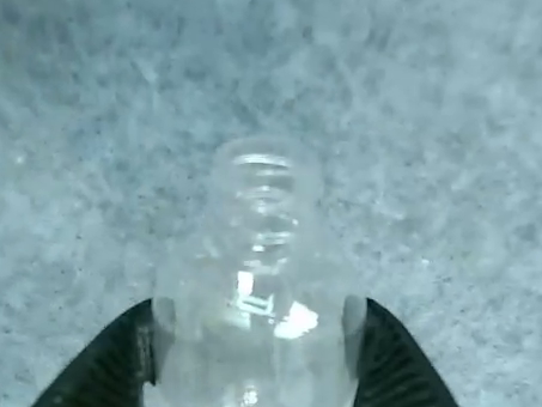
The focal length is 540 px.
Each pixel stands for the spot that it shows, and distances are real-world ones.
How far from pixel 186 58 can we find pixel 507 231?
9.1cm

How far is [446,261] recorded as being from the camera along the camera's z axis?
0.469ft

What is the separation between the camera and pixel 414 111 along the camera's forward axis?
12.7 centimetres

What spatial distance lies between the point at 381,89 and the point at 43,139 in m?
0.081

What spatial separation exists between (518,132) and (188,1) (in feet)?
0.269

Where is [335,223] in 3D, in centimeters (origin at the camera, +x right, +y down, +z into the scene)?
(1.6, 0.5, 13.5)

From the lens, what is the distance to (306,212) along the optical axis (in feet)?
0.426

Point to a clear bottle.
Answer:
(259, 201)

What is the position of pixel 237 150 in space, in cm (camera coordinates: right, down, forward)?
(-0.8, -1.3, 13.1)

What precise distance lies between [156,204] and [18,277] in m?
0.044

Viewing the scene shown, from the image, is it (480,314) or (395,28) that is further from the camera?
(480,314)

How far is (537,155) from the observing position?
13.1 centimetres

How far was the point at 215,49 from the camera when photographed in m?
0.122

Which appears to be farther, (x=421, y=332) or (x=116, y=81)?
(x=421, y=332)

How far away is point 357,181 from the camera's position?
13.4cm

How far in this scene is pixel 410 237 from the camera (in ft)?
0.460

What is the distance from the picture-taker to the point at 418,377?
98 mm
